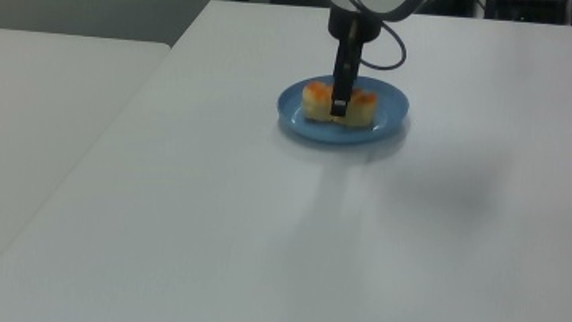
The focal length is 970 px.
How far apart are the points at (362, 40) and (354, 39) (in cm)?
1.2
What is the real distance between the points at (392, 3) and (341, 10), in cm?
18.3
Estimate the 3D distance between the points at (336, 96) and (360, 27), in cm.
10.3
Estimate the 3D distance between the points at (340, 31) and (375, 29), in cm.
4.8
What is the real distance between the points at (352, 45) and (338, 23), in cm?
3.8
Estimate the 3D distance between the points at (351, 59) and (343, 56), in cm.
1.3
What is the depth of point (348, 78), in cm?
137.2
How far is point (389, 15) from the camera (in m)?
1.19
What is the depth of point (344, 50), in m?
1.37
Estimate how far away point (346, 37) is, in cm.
135.7
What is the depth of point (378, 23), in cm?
134.8
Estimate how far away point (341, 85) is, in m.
1.38
